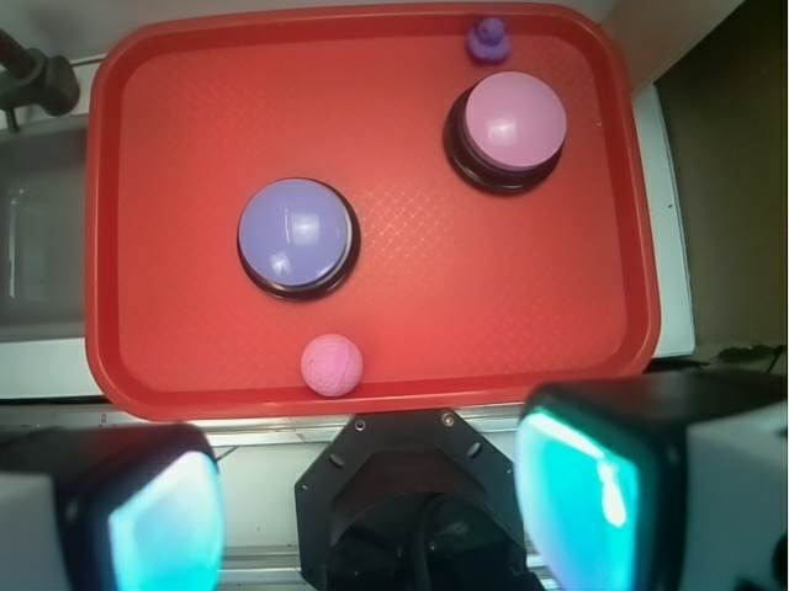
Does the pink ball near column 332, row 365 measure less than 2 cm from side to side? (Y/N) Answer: N
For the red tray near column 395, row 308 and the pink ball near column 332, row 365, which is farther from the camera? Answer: Probably the red tray.
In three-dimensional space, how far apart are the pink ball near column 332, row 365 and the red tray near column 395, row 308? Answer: Close to 6.6 cm.
